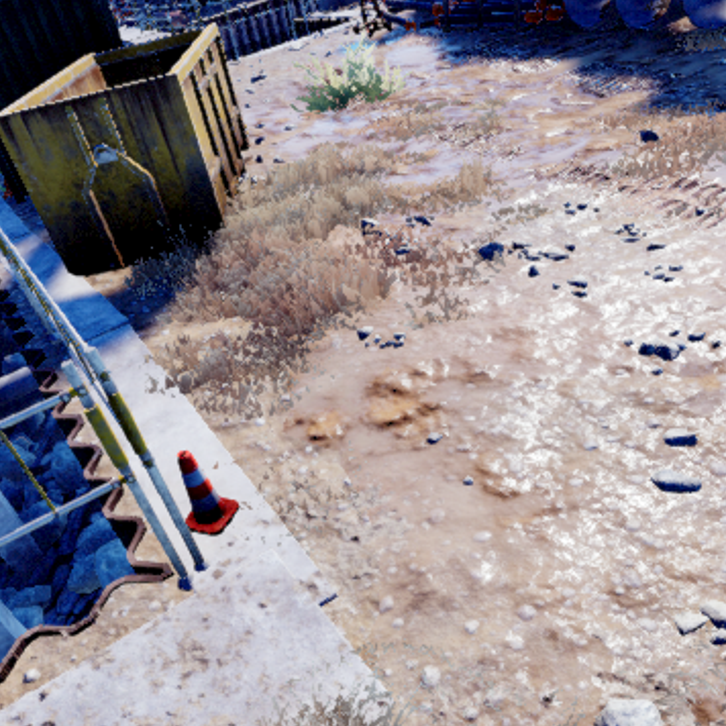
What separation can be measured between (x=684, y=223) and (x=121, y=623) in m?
5.55

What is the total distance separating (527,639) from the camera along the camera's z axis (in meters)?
2.69

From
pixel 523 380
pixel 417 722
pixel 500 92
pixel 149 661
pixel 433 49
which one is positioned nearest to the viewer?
pixel 417 722

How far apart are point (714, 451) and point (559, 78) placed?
8675 mm

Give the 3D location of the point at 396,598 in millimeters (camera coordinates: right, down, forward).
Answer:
(163, 1164, 3062)

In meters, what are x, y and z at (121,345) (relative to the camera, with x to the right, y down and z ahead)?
(-2.17, -0.12, 5.87)

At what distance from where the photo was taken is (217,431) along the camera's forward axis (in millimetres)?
4562

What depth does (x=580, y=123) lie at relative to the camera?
8.99m

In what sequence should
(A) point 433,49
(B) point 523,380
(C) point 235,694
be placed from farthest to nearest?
(A) point 433,49
(B) point 523,380
(C) point 235,694

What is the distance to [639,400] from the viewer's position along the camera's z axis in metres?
4.00

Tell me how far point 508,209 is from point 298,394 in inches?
132

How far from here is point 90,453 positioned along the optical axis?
15.4 feet

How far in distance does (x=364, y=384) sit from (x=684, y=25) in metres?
10.3

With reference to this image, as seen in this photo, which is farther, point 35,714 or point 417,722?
point 35,714

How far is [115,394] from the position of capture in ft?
9.23

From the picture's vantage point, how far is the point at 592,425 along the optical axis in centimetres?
389

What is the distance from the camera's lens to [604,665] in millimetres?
2518

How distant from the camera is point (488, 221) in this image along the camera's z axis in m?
6.76

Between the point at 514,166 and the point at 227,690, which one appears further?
the point at 514,166

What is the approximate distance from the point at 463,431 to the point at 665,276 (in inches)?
90.6

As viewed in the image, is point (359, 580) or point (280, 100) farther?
point (280, 100)

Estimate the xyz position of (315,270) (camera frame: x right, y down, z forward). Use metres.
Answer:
(-0.42, -0.75, 5.83)

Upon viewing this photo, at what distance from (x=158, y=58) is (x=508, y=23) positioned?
7.80 m
